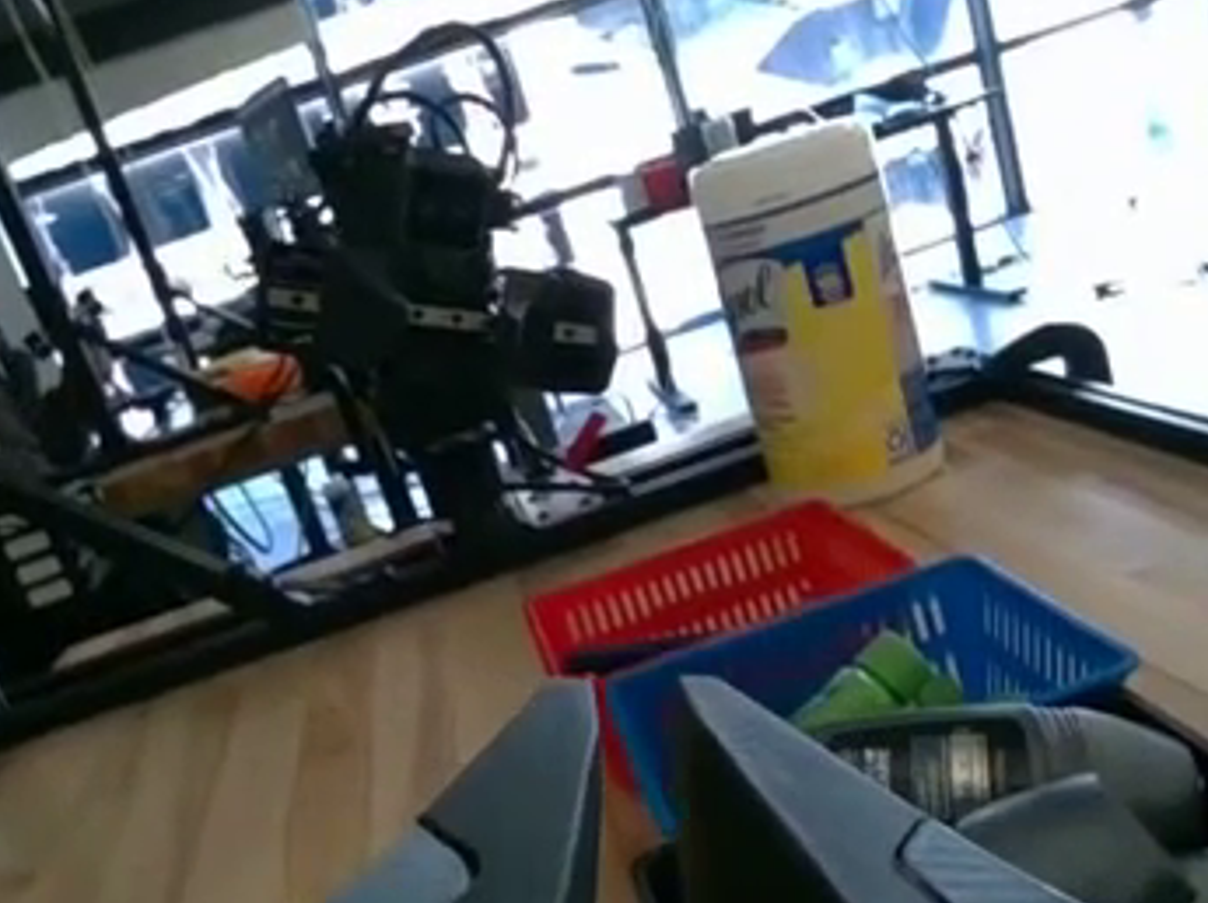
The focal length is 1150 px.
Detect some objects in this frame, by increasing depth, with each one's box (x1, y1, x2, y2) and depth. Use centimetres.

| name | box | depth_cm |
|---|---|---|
| green bottle | [795, 630, 963, 732] | 38.9 |
| blue plastic basket | [606, 556, 1138, 836] | 43.2 |
| red plastic basket | [525, 500, 914, 791] | 55.1 |
| yellow wipes canister | [690, 119, 942, 504] | 63.4 |

